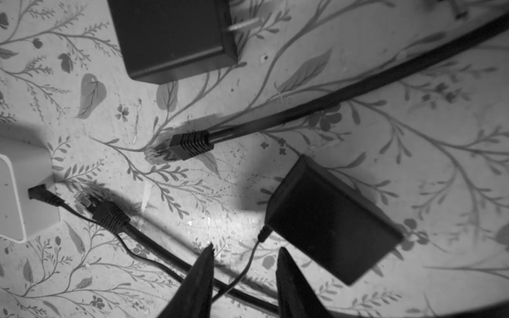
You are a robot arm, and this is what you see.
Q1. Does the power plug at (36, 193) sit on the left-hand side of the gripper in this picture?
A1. Yes

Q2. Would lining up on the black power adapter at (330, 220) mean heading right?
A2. Yes

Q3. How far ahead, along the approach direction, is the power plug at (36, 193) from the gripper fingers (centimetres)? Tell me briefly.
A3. Something like 4.6 centimetres.

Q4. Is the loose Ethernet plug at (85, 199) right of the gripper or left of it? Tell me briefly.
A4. Going by the photo, left.

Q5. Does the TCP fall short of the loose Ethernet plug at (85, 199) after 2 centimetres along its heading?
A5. Yes

